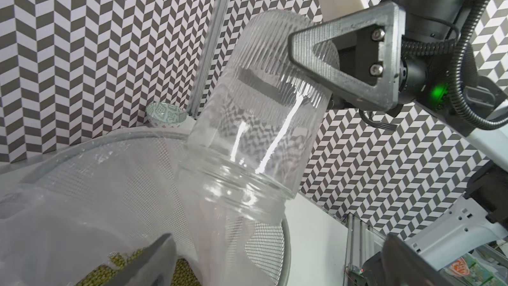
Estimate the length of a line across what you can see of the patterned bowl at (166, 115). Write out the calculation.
Real size ≈ 12.5 cm
Opposite edges: (146, 114), (187, 115)
Apparent size = √((187 - 146)² + (115 - 114)²) = 41 px
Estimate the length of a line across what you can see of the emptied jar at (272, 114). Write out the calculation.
Real size ≈ 7.3 cm
Opposite edges: (213, 91), (315, 132)
Apparent size = √((315 - 213)² + (132 - 91)²) = 110 px
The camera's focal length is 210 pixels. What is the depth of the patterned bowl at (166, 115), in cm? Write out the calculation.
Distance from the camera = focal length · real size / apparent size = 210 · 12.5 / 41 = 64.0 cm
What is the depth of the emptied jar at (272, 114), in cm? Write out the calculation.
Distance from the camera = focal length · real size / apparent size = 210 · 7.3 / 110 = 13.9 cm
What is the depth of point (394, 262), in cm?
7.9
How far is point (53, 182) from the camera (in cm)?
20.6
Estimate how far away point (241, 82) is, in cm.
13.5
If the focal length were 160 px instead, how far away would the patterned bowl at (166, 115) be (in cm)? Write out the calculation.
Distance from the camera = focal length · real size / apparent size = 160 · 12.5 / 41 = 48.8 cm
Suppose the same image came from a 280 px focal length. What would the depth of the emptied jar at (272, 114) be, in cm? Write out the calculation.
Distance from the camera = focal length · real size / apparent size = 280 · 7.3 / 110 = 18.6 cm
